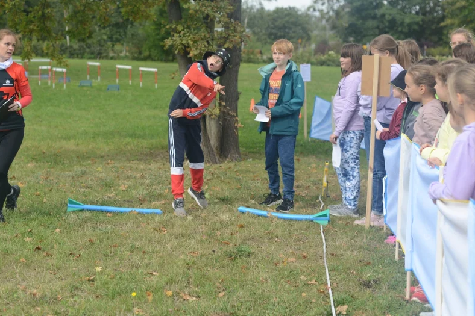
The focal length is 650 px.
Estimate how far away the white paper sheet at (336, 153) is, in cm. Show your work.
Edge pixels: (337, 142), (337, 167)
Real size: about 28.9 cm
Size in pixels = 167 - 142 = 25 px
Depth = focal length * real size / size in pixels = 650 * 28.9 / 25 = 751.4 cm
